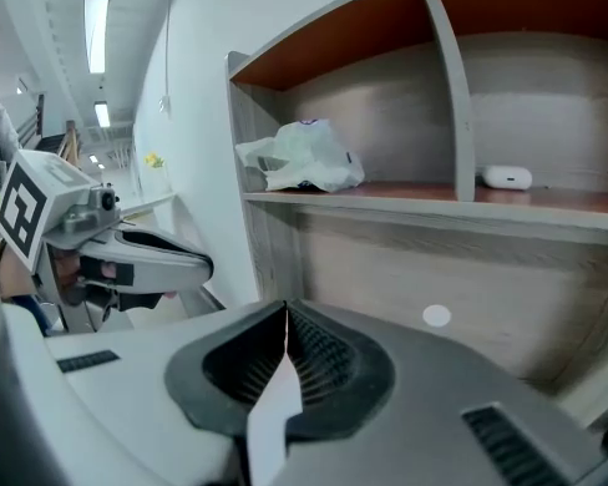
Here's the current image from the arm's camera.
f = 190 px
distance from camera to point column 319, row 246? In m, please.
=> 0.411
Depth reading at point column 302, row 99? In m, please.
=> 0.302
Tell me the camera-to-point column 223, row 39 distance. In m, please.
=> 0.357
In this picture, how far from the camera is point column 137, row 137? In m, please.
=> 2.169
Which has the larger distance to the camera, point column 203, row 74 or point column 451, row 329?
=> point column 203, row 74
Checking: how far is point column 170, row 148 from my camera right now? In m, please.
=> 0.977
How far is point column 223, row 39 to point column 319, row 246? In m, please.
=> 0.715
